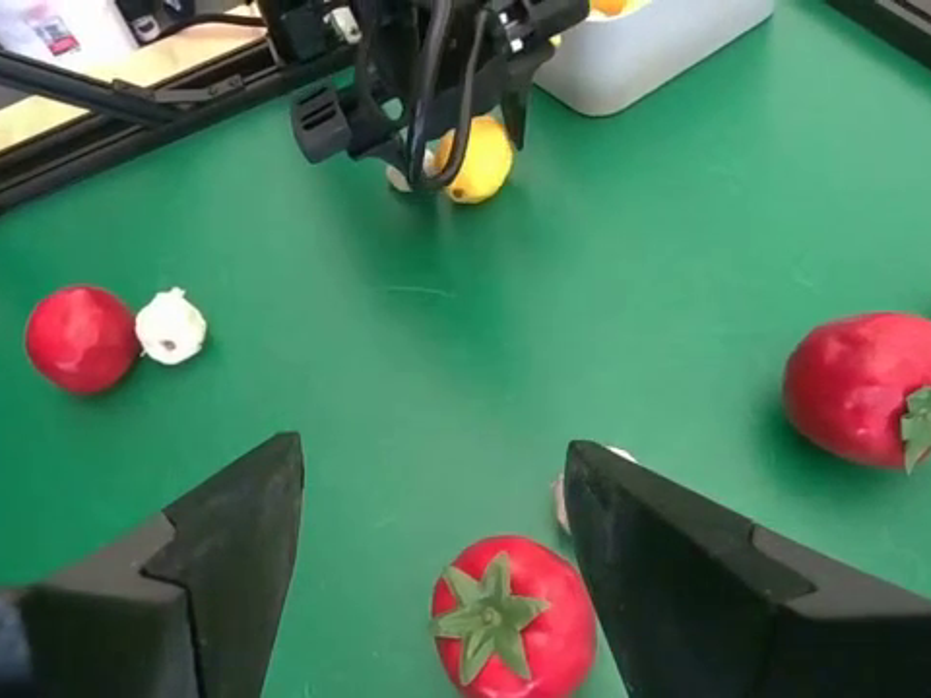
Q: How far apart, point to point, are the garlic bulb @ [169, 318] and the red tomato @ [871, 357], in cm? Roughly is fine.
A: 37cm
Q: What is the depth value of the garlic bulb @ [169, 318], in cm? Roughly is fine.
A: 40cm
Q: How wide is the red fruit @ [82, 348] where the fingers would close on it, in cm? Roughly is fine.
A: 7cm
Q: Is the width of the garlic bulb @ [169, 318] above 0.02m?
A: yes
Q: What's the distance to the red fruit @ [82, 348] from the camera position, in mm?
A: 390mm
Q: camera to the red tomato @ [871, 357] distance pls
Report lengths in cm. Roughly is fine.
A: 25cm
